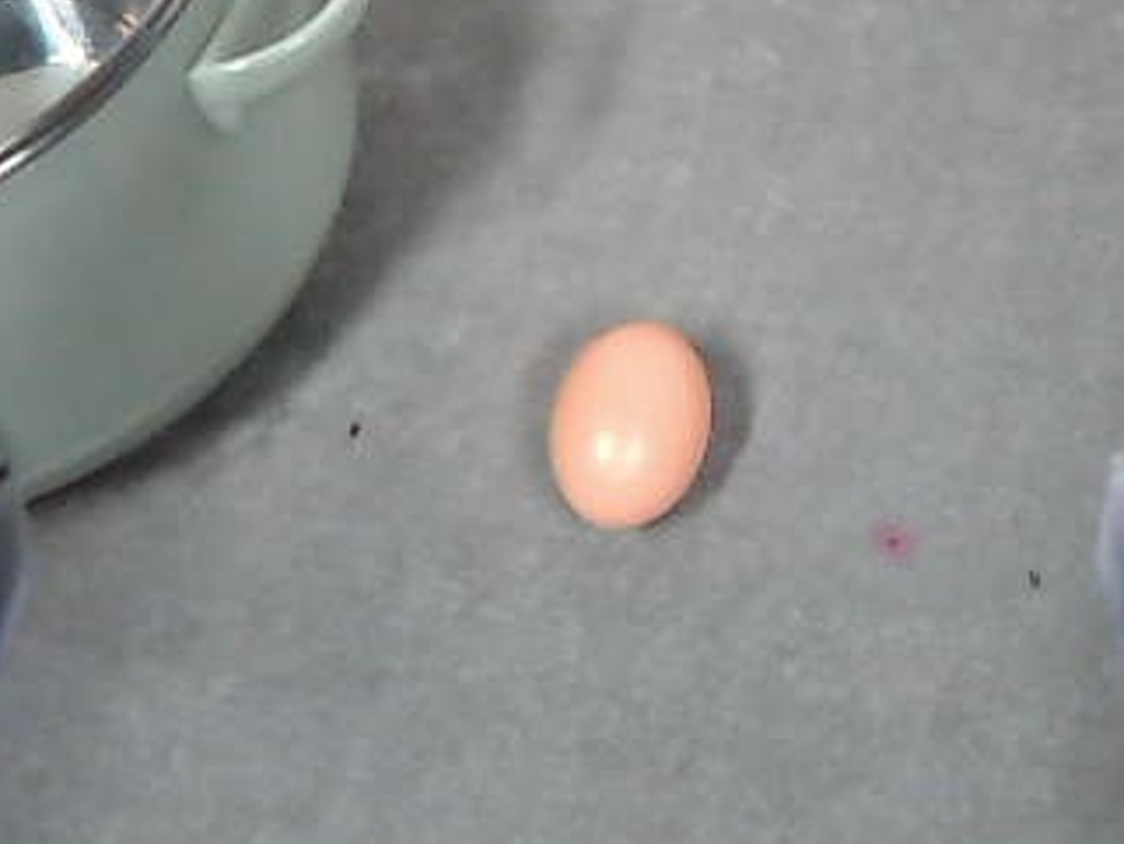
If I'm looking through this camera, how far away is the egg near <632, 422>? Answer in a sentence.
Relative to the camera, the egg near <632, 422> sits at a depth of 410 millimeters.
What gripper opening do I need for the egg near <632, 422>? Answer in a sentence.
The egg near <632, 422> is roughly 43 millimeters across.
